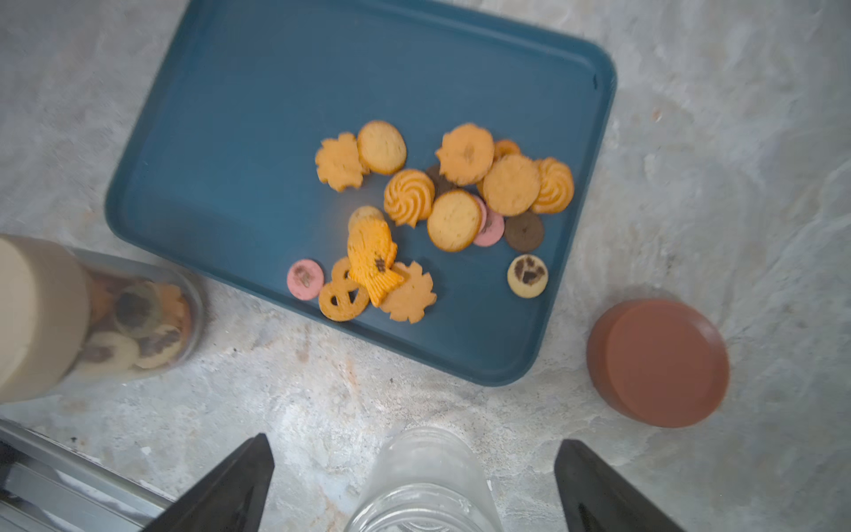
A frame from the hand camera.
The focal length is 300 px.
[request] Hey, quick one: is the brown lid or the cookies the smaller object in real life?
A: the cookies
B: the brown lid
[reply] A
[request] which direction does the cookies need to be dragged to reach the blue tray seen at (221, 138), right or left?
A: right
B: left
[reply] B
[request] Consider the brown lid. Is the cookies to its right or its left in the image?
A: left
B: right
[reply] A
